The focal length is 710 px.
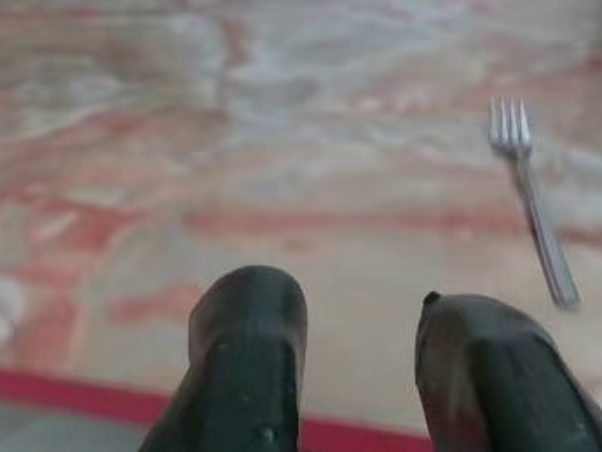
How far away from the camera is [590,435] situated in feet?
0.216

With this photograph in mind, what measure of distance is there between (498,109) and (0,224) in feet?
1.075

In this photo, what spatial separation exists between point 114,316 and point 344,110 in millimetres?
256

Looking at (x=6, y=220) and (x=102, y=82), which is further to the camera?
(x=102, y=82)

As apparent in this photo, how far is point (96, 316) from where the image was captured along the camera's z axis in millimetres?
290

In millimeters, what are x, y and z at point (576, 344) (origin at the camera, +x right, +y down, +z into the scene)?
(106, 46, 273)

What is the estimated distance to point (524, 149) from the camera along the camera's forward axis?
43.1cm

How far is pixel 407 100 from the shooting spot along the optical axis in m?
0.510

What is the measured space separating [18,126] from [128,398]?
28.2 cm

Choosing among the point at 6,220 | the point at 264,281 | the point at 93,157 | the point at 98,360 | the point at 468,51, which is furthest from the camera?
the point at 468,51

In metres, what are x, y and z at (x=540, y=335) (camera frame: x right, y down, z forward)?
(0.028, 0.013, 0.082)

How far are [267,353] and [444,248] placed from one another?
0.267 m

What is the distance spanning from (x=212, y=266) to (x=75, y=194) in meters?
0.109

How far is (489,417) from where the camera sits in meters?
0.070

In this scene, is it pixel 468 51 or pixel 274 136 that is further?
pixel 468 51

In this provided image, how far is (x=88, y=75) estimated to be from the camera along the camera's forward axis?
0.565m

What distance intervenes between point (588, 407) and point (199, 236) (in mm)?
285

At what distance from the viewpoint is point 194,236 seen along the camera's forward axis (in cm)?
34.4

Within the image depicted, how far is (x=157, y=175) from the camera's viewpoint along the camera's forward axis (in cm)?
40.2

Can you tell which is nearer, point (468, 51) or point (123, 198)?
point (123, 198)

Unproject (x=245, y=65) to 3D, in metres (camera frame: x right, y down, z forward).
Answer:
(-0.045, -0.131, 0.583)

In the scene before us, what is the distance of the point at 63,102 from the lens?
0.511 metres

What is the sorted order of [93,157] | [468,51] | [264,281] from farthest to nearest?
1. [468,51]
2. [93,157]
3. [264,281]
